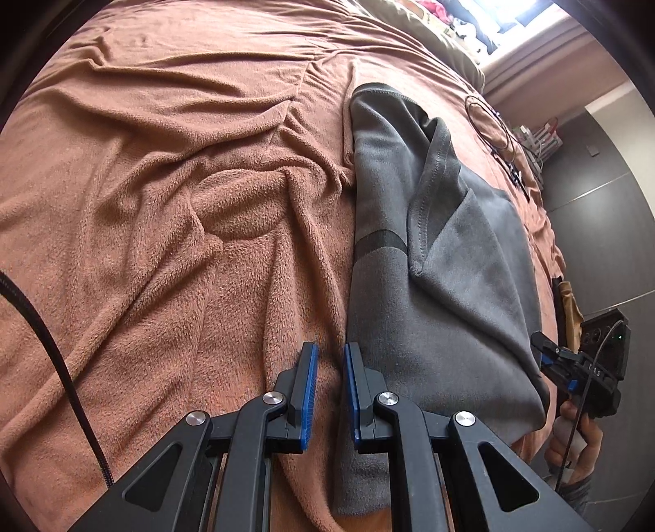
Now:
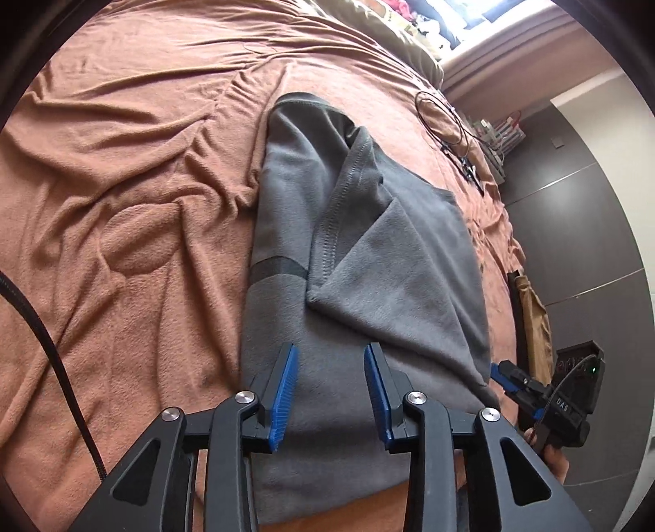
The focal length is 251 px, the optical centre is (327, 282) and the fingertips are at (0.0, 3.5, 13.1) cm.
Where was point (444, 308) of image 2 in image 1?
[513, 297]
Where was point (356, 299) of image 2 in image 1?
[449, 279]
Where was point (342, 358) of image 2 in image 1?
[439, 336]
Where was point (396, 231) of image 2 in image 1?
[474, 220]
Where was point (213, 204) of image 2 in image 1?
[319, 178]
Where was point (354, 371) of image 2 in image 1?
[449, 350]
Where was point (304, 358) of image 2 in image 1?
[410, 333]
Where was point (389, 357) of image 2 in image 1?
[473, 339]
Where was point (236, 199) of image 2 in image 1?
[340, 176]
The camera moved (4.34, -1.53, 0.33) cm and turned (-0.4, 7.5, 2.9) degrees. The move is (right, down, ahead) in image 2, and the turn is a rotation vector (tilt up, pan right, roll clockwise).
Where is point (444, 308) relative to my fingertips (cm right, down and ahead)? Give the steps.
Same point in image 1: (513, 297)
Lens distortion: too large to triangulate
Depth by eye ≈ 20.1 cm
Right of the camera ≈ 10.2 cm
Down from the camera ≈ 2.3 cm
From the fingertips = (right, down, depth) − fingertips = (10.2, 2.3, 20.1) − (0.0, 3.5, 13.1) = (10.2, -1.2, 7.0) cm
Between the fingers? no
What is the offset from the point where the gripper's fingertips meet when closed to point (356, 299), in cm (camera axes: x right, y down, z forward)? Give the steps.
Same point in image 1: (449, 279)
Lens distortion: too large to triangulate
Depth by eye ≈ 16.1 cm
Right of the camera = (x − centre x) × depth / focal length = (356 − 327) × 16.1 / 251 = 1.9 cm
Down from the camera = (y − centre y) × depth / focal length = (299 − 282) × 16.1 / 251 = 1.1 cm
From the fingertips = (right, down, depth) − fingertips = (1.9, 1.1, 16.1) − (0.0, 3.5, 13.1) = (1.9, -2.4, 3.0) cm
Between the fingers? no
